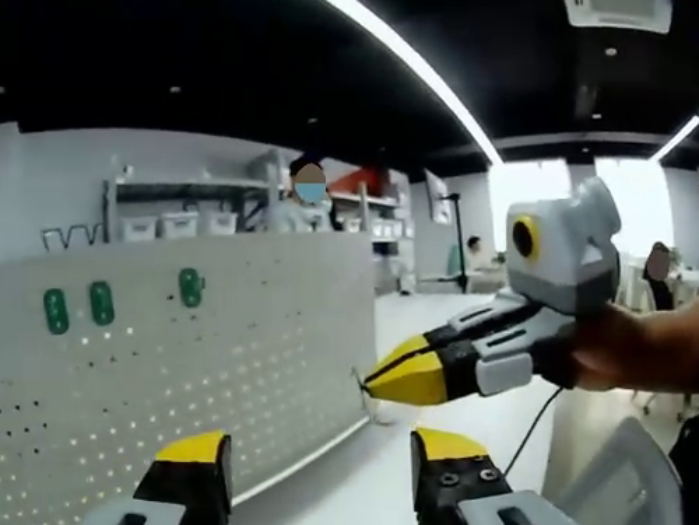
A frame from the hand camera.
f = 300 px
Prompt: How far is the spot at pixel (399, 102) from me, looking through this camera? Answer in a sentence.
Response: Along the camera's viewing axis, the spot at pixel (399, 102) is 3.20 metres out.

Prompt: Which has more distance from the camera: the spot at pixel (417, 74) or the plate at (144, 387)? Answer in a sentence.
Response: Between the plate at (144, 387) and the spot at pixel (417, 74), the one lying at greater depth is the spot at pixel (417, 74).

Prompt: In this picture, how far from the camera is the spot at pixel (127, 182)? Answer in a sentence.
Response: Relative to the camera, the spot at pixel (127, 182) sits at a depth of 1.68 metres.

